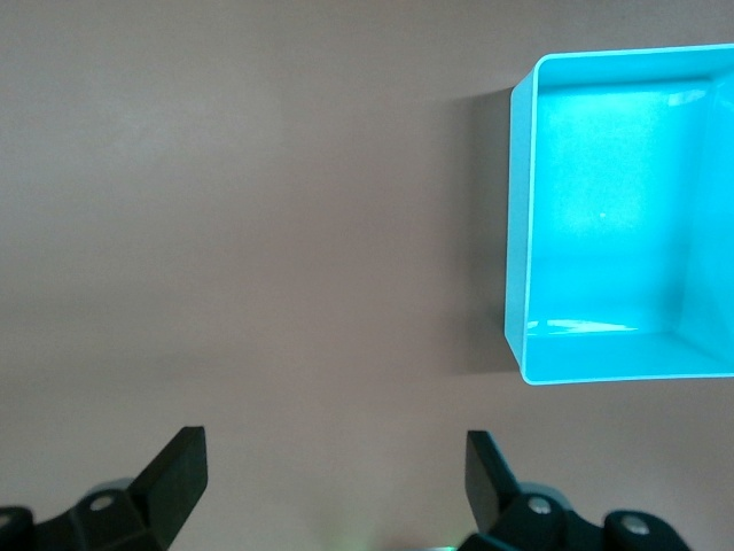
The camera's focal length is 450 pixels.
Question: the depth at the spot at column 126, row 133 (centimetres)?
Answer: The camera is 44.1 cm from the spot at column 126, row 133.

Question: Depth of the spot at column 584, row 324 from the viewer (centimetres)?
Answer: It's roughly 48.9 cm from the lens.

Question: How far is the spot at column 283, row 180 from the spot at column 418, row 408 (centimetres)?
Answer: I get 29.7 cm.

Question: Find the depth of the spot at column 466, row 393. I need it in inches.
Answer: 20.2 in.

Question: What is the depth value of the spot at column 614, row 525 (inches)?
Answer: The camera is 3.8 in from the spot at column 614, row 525.

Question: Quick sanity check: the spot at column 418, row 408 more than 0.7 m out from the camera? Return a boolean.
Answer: false

